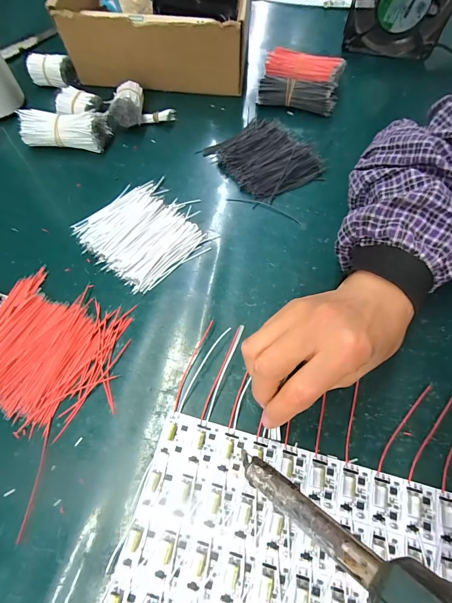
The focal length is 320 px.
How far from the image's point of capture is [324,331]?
19.5 centimetres

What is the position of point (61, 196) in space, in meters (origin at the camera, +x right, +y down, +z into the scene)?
(-0.179, -0.115, 0.352)

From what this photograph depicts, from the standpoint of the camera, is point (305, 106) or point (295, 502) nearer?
point (295, 502)

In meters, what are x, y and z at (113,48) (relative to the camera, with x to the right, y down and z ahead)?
(-0.130, -0.291, 0.371)

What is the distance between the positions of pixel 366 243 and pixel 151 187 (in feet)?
0.749

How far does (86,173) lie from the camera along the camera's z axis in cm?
36.7

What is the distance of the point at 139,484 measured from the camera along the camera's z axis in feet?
0.760

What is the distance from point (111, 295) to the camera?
11.71 inches

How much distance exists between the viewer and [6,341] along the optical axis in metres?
0.267

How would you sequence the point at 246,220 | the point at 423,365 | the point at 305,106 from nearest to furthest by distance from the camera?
the point at 423,365, the point at 246,220, the point at 305,106

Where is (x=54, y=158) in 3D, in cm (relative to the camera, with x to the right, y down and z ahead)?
(-19.9, -16.6, 37.3)

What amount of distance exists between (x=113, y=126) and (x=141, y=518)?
39.6cm

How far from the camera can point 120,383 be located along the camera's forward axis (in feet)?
0.865

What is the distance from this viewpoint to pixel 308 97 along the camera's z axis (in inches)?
15.20

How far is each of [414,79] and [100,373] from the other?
0.571m

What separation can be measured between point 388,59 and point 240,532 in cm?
58.2

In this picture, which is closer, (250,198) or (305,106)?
(250,198)

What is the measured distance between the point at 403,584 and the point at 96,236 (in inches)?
12.73

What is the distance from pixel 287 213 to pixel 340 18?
365 millimetres

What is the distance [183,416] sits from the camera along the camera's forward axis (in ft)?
0.829

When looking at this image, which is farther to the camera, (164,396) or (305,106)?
(305,106)

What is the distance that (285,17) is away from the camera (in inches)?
19.32

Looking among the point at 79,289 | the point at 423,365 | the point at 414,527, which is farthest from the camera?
the point at 79,289
